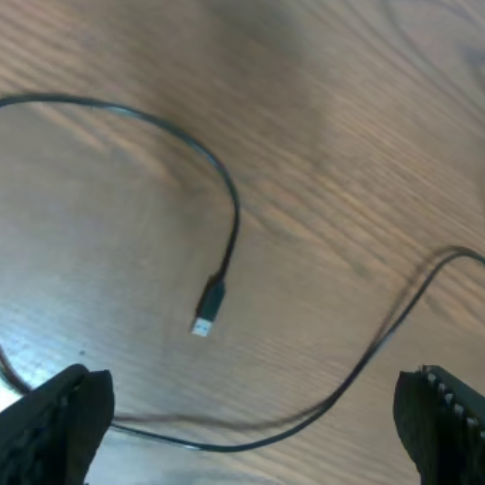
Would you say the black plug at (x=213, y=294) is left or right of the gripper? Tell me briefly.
In this image, the black plug at (x=213, y=294) sits on the gripper's left.
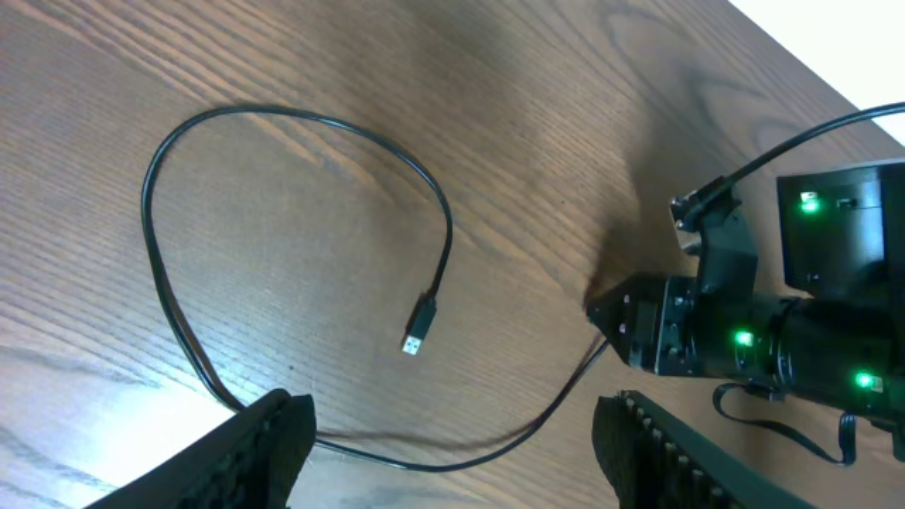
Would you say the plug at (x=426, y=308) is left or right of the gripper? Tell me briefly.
In this image, the plug at (x=426, y=308) sits on the gripper's left.
